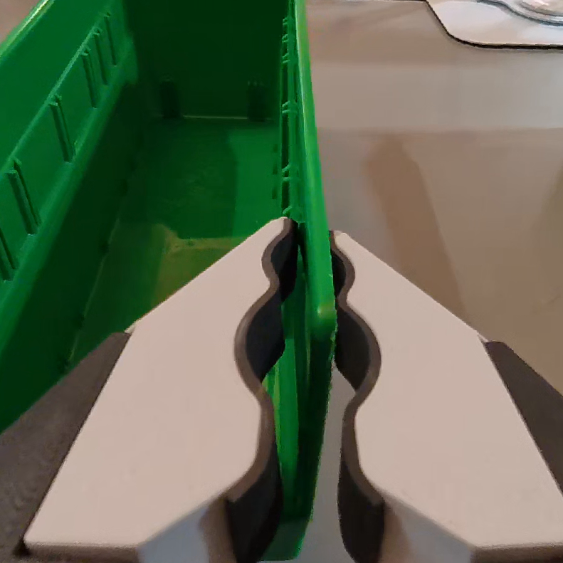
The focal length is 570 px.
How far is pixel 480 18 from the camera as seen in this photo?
511 millimetres

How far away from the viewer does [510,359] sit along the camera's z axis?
0.089 meters

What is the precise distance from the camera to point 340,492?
0.079 metres

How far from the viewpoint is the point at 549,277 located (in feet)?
0.871

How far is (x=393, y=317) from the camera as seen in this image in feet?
0.325
